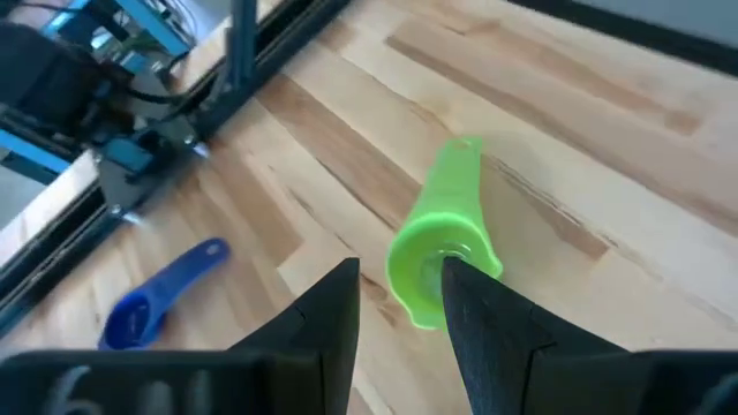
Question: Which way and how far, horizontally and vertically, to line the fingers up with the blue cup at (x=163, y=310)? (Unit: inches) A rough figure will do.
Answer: left: 7in, then down: 5in

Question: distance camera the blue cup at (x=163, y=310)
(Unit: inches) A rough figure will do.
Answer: approximately 13in

